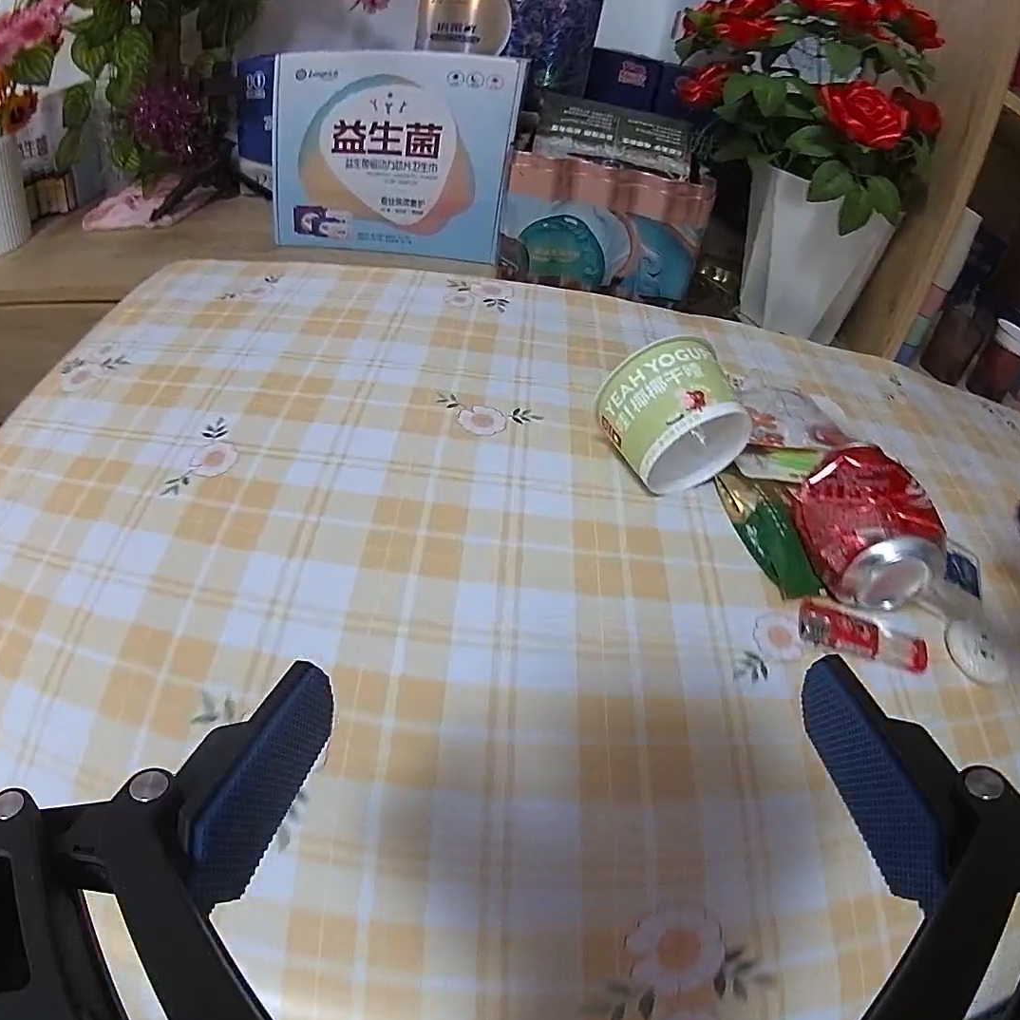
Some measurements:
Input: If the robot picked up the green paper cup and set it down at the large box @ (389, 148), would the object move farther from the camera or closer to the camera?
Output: Farther.
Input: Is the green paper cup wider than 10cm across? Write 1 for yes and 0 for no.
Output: 0
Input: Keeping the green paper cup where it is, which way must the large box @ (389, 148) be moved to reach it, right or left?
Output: Right.
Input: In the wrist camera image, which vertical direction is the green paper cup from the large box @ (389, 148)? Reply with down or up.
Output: Down.
